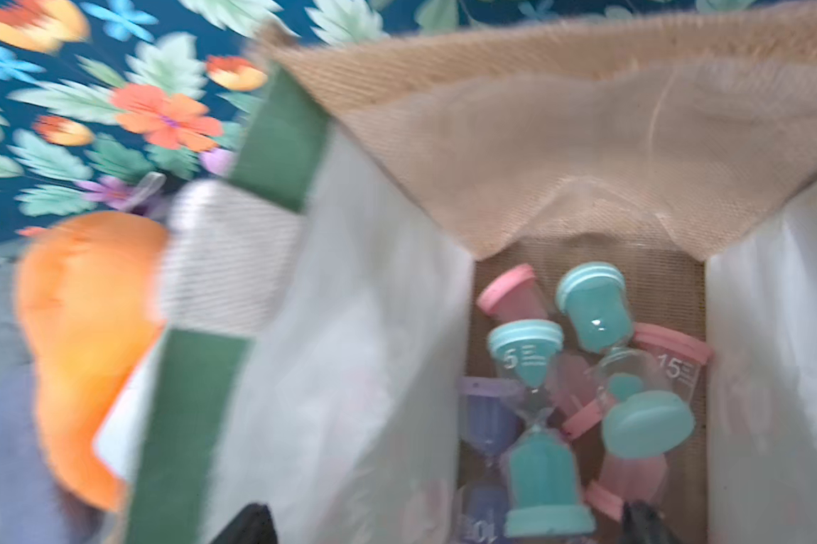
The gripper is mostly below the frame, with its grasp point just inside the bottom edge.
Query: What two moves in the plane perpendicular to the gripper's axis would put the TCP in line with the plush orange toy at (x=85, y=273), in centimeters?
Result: It's 24.3 centimeters to the left and 6.9 centimeters down in the gripper's frame.
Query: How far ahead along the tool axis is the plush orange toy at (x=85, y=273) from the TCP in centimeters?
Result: About 23.1 centimeters along the axis.
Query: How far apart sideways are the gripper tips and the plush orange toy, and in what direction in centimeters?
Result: Around 24.3 centimeters to the left.
